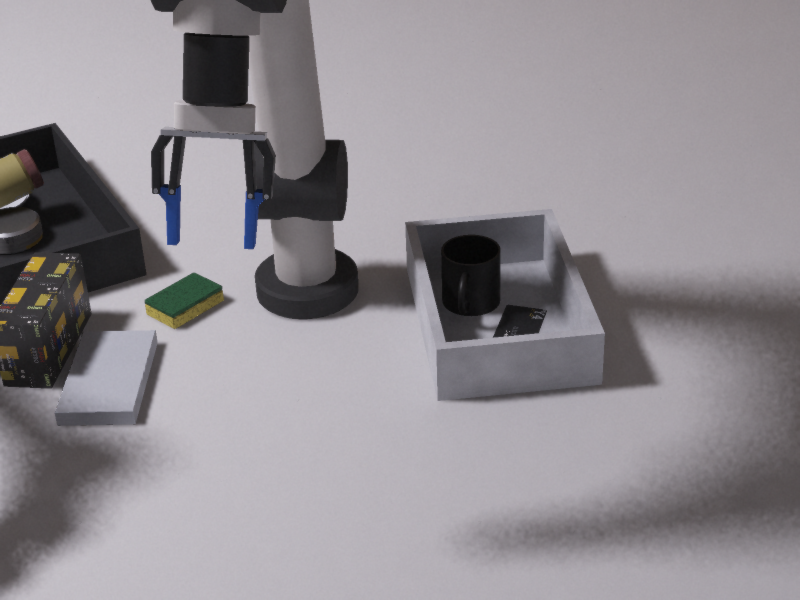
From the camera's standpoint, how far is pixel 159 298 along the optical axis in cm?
184.9

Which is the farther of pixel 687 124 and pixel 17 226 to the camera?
pixel 687 124

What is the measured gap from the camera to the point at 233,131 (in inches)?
51.44

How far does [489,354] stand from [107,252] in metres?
0.568

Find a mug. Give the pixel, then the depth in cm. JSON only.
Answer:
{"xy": [471, 275], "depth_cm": 179.3}

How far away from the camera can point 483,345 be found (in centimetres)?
164.7

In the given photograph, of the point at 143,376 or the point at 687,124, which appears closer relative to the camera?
the point at 143,376

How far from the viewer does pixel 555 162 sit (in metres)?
2.179

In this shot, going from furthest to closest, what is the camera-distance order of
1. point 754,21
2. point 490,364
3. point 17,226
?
point 754,21 → point 17,226 → point 490,364

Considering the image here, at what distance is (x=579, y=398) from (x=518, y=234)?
0.313 metres

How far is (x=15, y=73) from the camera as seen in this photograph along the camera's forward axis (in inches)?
99.70

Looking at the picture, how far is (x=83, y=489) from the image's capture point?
61.85 inches

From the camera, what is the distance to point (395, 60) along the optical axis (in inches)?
99.33

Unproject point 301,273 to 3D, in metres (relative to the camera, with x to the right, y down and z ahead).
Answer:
(-0.128, -0.034, 1.830)

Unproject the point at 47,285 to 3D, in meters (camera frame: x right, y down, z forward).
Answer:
(-0.438, -0.018, 1.753)

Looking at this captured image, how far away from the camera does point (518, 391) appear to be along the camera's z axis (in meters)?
1.691

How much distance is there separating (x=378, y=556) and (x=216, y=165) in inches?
36.29

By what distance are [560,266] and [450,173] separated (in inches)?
15.51
